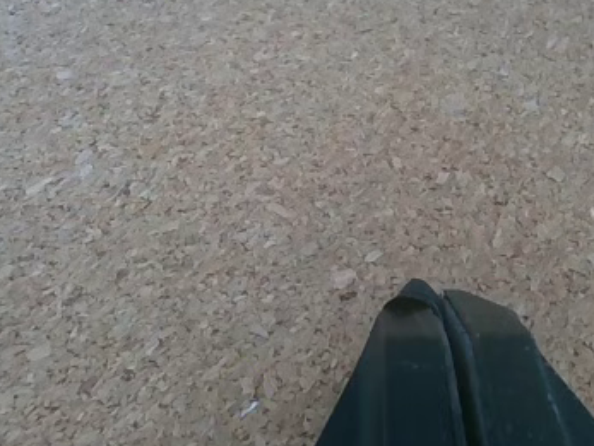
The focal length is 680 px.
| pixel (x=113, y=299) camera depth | 4.4 in. |
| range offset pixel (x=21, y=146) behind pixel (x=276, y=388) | 1.7 in. |
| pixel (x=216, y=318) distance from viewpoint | 4.3 in. |
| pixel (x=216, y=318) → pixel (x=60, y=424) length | 1.1 in. |
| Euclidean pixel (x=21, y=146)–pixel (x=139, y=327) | 2.1 in. |
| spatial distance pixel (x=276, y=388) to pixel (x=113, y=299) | 1.3 in. |
